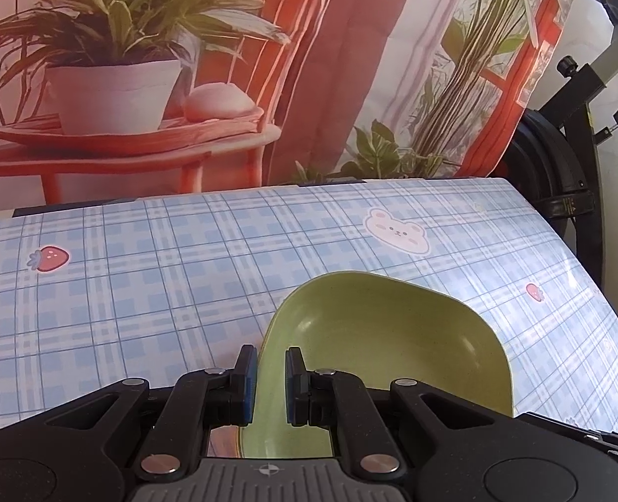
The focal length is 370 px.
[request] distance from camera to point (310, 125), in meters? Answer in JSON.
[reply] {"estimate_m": 0.504}
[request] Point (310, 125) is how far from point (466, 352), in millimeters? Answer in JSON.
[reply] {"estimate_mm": 391}
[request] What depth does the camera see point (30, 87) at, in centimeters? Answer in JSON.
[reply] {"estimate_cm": 26.7}
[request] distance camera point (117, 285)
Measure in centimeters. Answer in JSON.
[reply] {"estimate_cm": 22.1}
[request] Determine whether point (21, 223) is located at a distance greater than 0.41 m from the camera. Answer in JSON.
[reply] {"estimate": false}
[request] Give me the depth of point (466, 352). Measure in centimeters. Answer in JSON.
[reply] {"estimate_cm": 20.6}
